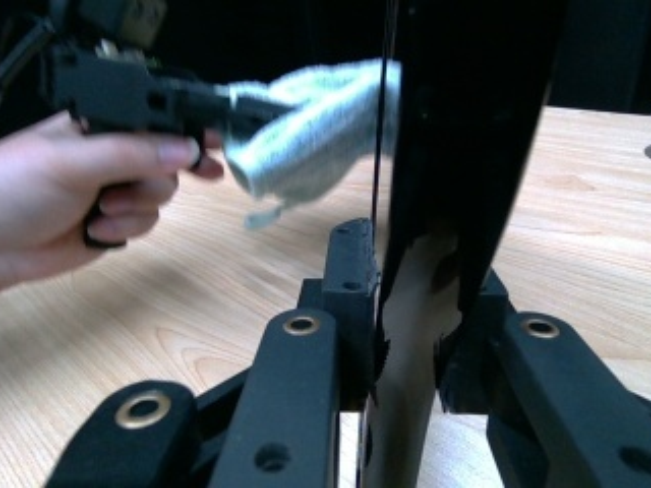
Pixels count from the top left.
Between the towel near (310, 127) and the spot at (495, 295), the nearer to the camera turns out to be the spot at (495, 295).
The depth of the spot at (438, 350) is 7.1 cm.
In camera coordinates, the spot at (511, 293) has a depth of 25.8 cm.
